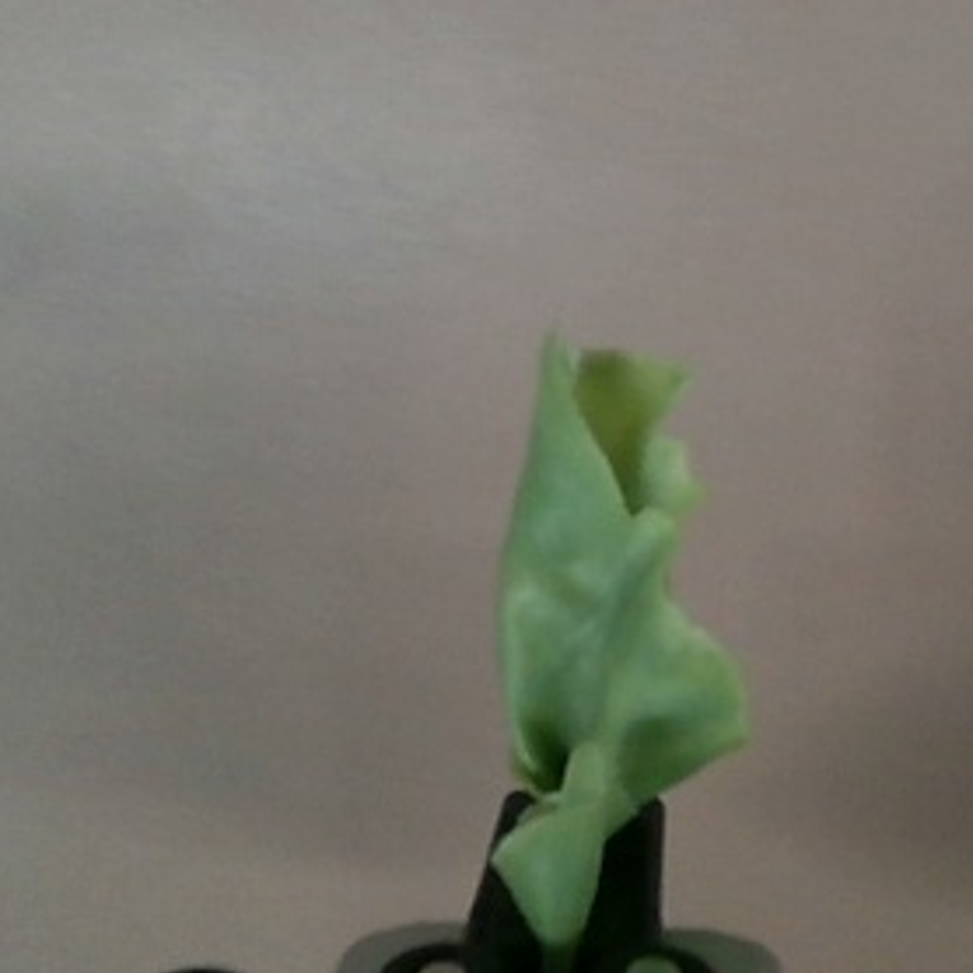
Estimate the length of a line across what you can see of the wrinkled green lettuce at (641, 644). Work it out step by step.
Physical size ~ 2.4 cm
Endpoints: (502, 643), (719, 646)
Apparent size = sqrt((719 - 502)**2 + (646 - 643)**2) = 217 px
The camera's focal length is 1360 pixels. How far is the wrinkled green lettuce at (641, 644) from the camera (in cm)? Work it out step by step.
Depth = focal length * physical size / apparent size = 1360 * 2.4 / 217 = 15.0 cm
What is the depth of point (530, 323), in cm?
30.9
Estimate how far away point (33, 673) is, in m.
0.343
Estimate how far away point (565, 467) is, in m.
0.150
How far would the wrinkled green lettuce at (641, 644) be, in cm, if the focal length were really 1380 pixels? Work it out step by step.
Depth = focal length * physical size / apparent size = 1380 * 2.4 / 217 = 15.3 cm
